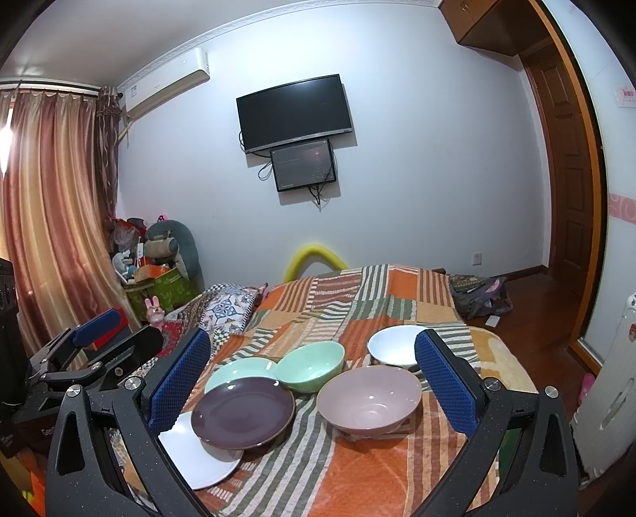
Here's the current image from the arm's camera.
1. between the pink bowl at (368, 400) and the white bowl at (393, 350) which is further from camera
The white bowl.
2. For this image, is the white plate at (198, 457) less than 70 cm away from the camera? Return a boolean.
True
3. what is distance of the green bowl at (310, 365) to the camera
Approx. 49.7 cm.
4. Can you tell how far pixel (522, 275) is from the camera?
Approx. 160.4 cm.
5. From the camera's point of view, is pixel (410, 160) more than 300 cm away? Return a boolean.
False
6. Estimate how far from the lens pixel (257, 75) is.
Approx. 137.1 cm.
